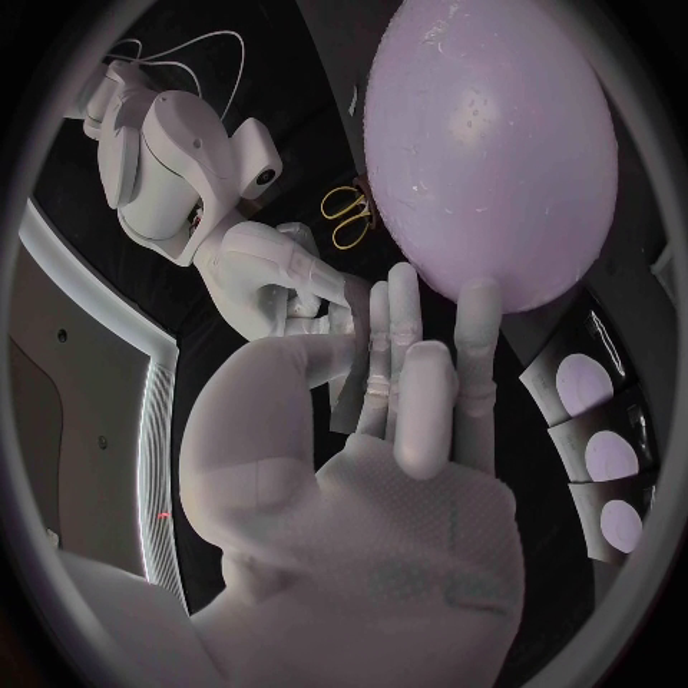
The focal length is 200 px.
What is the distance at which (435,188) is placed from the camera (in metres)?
0.07

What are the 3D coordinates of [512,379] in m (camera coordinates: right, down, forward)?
(0.256, 0.042, 0.234)

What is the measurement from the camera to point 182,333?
1.31 meters

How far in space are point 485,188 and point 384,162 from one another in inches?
1.97

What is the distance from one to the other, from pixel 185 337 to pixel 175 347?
0.12 m

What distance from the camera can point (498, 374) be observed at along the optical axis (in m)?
0.25

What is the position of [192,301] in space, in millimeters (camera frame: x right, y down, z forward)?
(-1150, -259, 1178)

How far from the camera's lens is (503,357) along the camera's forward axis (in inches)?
9.72

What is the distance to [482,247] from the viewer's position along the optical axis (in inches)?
2.65

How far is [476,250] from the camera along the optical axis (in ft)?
0.23

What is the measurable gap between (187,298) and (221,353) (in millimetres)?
567

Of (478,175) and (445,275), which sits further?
(445,275)

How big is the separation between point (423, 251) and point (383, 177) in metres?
0.04

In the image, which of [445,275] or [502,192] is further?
[445,275]

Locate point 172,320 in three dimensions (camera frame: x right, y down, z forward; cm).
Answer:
(-139.5, -15.8, 119.1)

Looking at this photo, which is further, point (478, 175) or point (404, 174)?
point (404, 174)

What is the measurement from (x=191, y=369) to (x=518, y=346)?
1611mm

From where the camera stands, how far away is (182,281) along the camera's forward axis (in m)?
1.04

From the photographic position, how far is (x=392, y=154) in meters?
0.07

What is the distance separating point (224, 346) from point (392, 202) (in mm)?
1169

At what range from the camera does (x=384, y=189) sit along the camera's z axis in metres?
0.09
